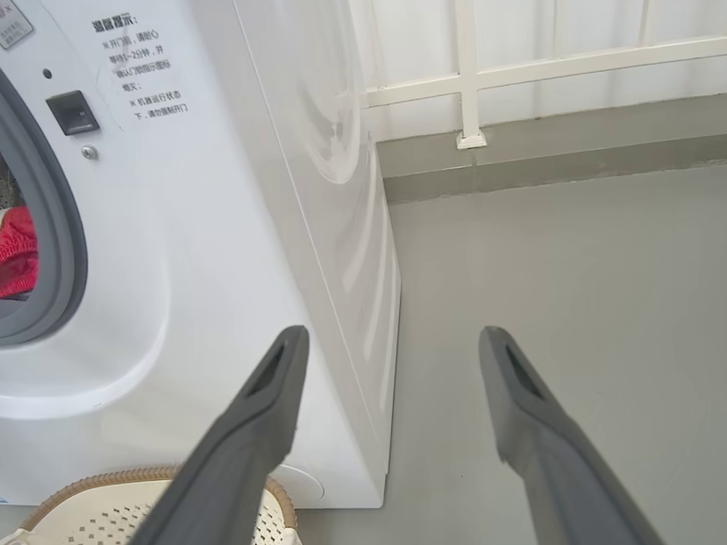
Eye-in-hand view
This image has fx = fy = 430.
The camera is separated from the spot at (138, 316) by 336mm.
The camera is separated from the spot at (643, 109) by 1021mm.
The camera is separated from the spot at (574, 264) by 740mm.
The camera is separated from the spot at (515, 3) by 901mm.
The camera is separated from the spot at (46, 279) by 318mm.
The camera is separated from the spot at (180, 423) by 397mm.
